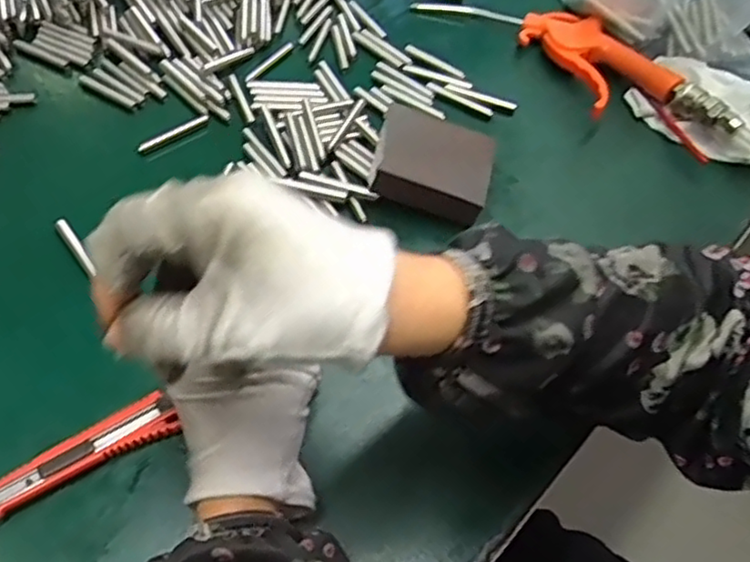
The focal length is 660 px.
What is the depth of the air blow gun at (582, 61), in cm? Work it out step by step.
Edges: (490, 16), (742, 125)
Physical span: about 22.4 cm
Apparent span = sqrt((742 - 490)^2 + (125 - 16)^2) = 275 px
Distance = focal length * physical span / apparent span = 660 * 22.4 / 275 = 53.8 cm
